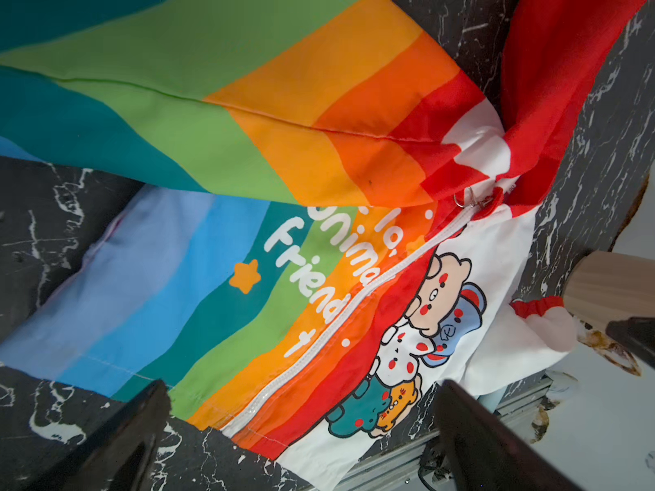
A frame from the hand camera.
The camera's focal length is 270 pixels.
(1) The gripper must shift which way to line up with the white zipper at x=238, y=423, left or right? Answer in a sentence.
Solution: Relative to my fingers, the white zipper at x=238, y=423 is on my left.
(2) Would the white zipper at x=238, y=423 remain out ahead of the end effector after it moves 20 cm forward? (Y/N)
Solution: N
